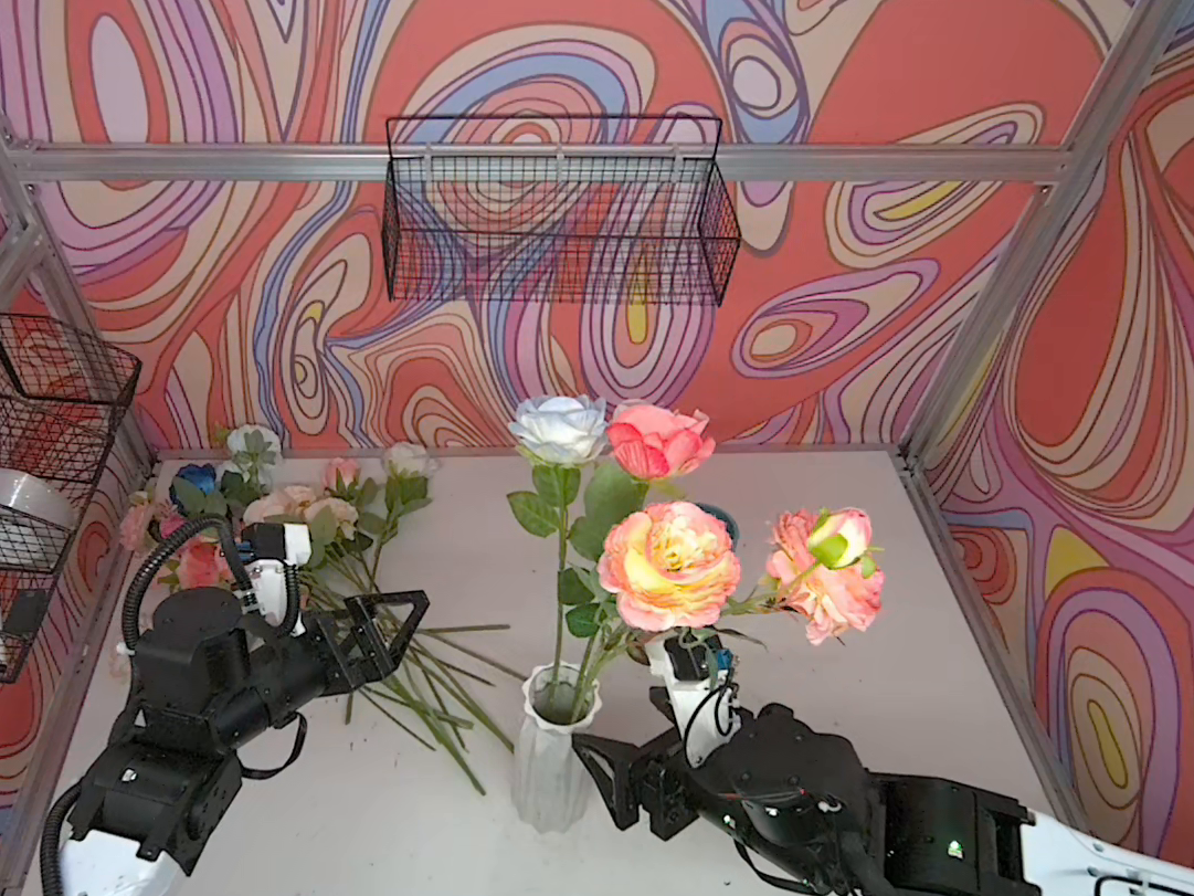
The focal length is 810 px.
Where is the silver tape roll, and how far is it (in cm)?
(17, 494), 74.4 cm
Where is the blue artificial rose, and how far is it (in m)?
(202, 476), 1.081 m
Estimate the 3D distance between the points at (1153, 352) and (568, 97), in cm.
67.3
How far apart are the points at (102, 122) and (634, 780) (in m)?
0.892
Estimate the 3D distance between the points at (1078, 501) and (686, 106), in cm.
63.8
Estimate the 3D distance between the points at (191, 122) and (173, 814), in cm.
76.7
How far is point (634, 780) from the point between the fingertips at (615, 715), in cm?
9.7
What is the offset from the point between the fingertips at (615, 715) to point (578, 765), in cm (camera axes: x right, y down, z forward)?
-2.3, 6.2, 7.4
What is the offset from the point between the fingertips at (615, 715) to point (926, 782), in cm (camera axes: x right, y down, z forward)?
16.4, 0.2, -17.2
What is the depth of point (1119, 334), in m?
0.879
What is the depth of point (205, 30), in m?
0.838
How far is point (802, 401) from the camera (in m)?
1.241
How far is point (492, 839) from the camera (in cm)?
88.4
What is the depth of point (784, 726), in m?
0.482
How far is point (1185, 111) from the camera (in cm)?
81.5
